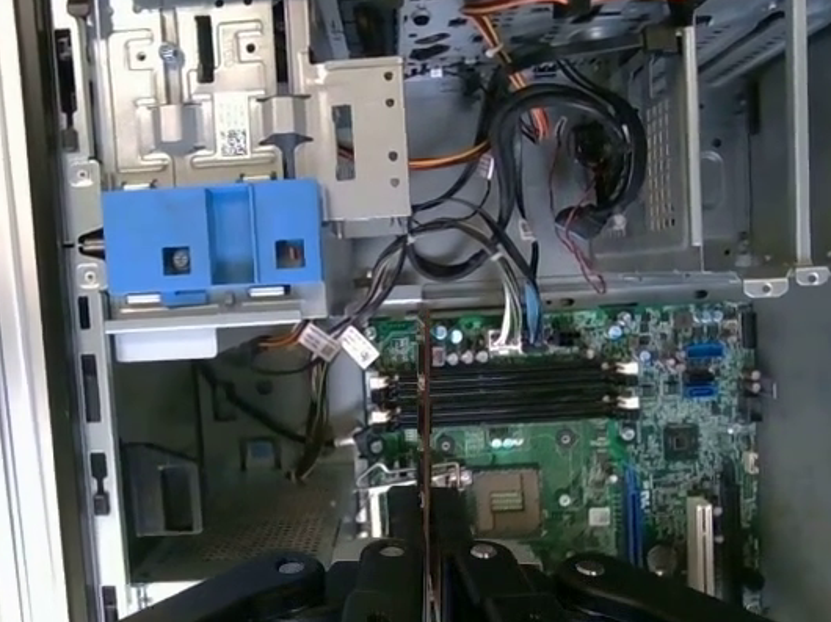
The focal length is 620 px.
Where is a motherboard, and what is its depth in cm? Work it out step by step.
Location: (601, 434)
Endpoints: (370, 454), (756, 454)
Span in the image = 756 - 370 = 386 px
Real span ~ 23.9 cm
Depth = focal length * real span / span in the image = 620 * 23.9 / 386 = 38.4 cm
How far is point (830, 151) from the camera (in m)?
0.306
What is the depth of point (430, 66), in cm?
36.5
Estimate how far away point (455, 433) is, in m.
0.390
